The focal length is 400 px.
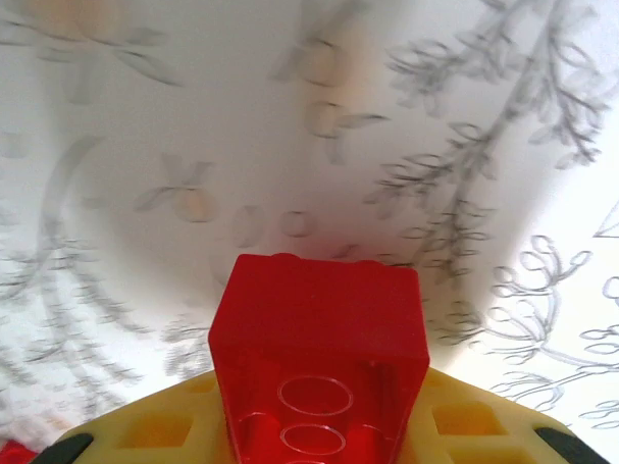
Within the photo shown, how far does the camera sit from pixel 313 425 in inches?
2.76

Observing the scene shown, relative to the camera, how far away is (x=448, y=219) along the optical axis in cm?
7.4

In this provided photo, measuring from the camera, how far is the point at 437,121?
0.209ft

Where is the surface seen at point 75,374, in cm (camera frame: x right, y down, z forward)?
(-8.5, 5.2, 14.2)

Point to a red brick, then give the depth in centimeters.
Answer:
[319,334], 5.8 centimeters

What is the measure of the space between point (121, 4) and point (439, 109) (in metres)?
0.05

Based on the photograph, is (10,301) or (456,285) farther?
(10,301)

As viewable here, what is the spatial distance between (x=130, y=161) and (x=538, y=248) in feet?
0.27

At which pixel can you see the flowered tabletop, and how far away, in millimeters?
[182,142], 76 millimeters

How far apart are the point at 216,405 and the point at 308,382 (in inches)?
0.78

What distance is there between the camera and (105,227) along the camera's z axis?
0.308ft

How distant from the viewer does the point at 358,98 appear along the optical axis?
0.210 ft

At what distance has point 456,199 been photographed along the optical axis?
0.07 m

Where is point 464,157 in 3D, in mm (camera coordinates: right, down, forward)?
(26, -12, 66)

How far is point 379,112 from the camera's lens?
65 millimetres

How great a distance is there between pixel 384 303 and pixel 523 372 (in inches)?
2.13

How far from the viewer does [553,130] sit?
6.1 centimetres

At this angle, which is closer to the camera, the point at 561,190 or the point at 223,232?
the point at 561,190

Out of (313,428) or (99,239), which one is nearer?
(313,428)
